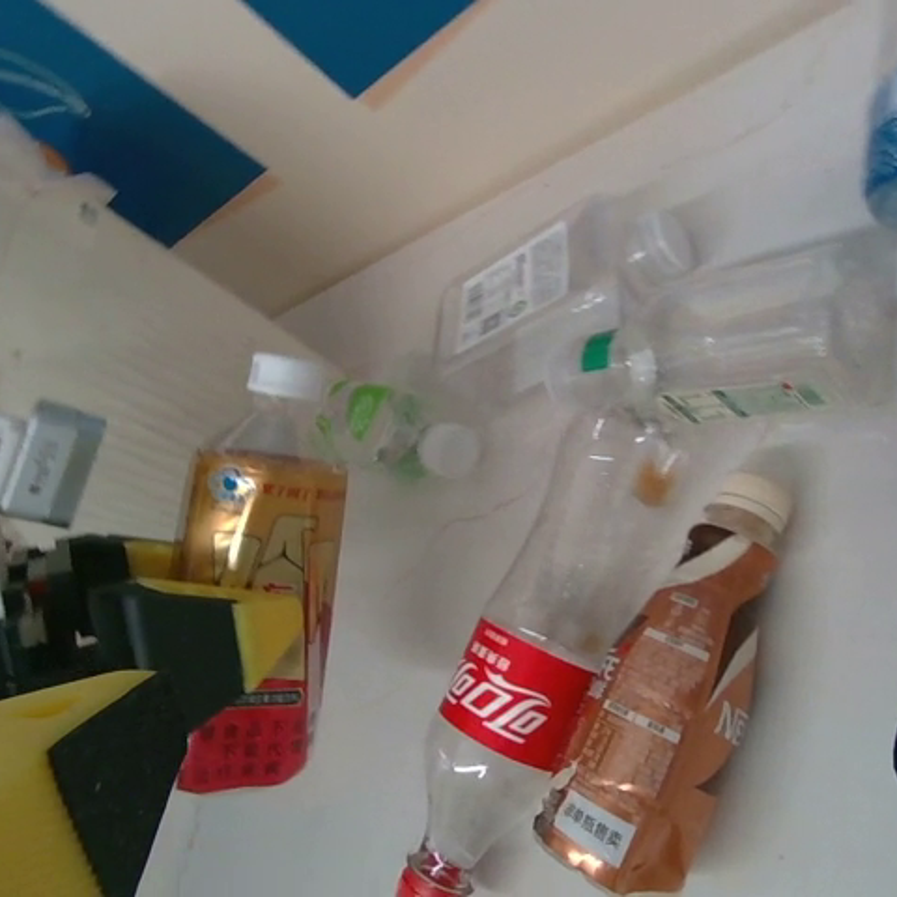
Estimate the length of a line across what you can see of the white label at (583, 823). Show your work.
Real span ≈ 2.6 cm
Endpoints: (559, 809), (627, 849)
Apparent span = √((627 - 559)² + (849 - 809)²) = 79 px
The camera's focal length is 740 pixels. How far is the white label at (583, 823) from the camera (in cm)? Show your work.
Distance = focal length × real span / apparent span = 740 × 2.6 / 79 = 24.4 cm
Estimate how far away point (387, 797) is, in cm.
40.3
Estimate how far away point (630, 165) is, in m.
0.496
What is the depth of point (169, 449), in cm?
48.6
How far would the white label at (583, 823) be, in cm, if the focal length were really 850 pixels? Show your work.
Distance = focal length × real span / apparent span = 850 × 2.6 / 79 = 28.0 cm
